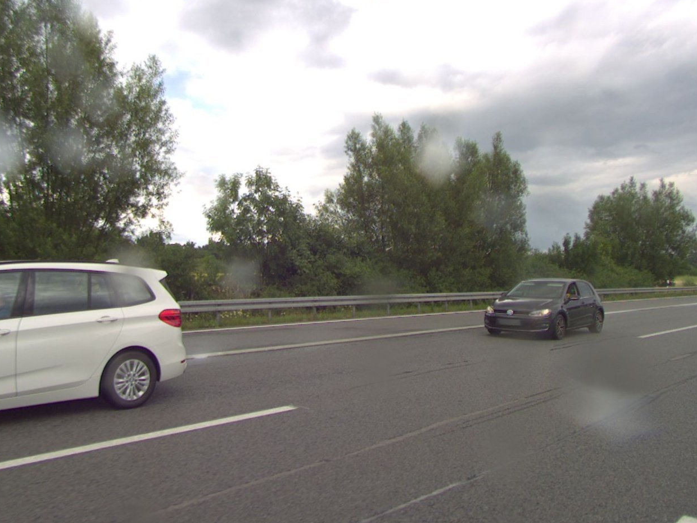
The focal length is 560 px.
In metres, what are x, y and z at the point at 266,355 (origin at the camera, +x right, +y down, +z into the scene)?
(-1.49, 1.62, 9.94)

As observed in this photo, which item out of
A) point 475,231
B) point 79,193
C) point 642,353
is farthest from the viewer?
point 475,231

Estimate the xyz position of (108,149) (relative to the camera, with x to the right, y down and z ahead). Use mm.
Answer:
(-6872, -3109, 15247)

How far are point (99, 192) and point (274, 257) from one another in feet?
28.9

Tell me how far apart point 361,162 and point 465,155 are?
25.2 feet

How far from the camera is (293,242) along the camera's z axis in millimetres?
24478

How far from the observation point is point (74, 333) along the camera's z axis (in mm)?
5430

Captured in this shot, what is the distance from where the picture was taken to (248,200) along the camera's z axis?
23977 millimetres

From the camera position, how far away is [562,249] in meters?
45.4

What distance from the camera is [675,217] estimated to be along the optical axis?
54.5 m

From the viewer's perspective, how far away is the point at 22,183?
15138mm

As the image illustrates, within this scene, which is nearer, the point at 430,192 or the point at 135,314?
the point at 135,314

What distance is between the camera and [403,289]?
85.6ft

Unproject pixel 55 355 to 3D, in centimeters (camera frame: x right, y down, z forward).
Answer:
(-293, 91, 524)

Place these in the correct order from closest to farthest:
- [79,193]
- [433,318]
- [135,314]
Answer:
[135,314], [79,193], [433,318]

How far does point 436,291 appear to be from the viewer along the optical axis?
1153 inches

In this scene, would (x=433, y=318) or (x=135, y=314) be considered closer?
(x=135, y=314)

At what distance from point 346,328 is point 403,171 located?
45.6 ft

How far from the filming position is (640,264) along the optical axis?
55.3 metres

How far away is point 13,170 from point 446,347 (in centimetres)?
1216

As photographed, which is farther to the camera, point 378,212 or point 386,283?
point 378,212

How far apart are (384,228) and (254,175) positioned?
7.72 m

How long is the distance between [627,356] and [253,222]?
15.1 metres
